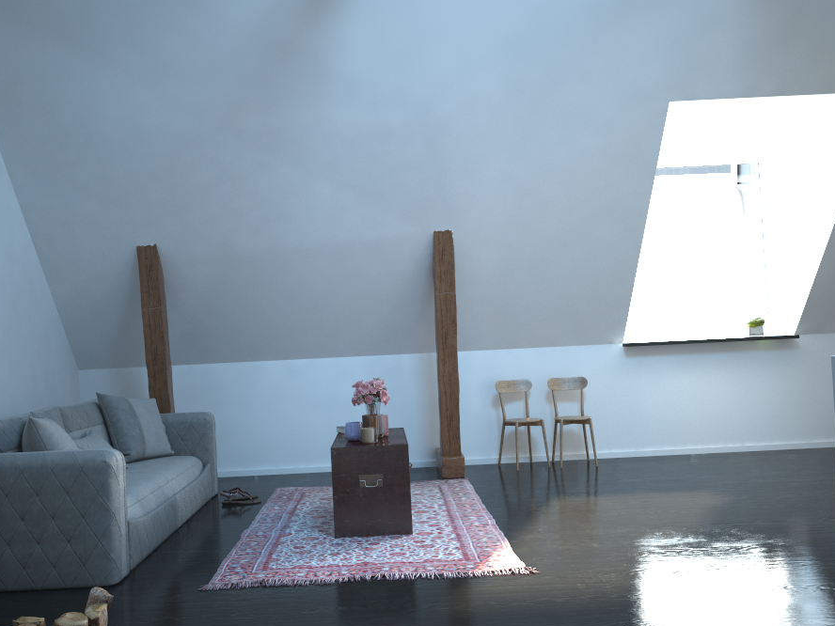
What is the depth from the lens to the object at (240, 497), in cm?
569.5
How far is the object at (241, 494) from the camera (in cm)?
585.2
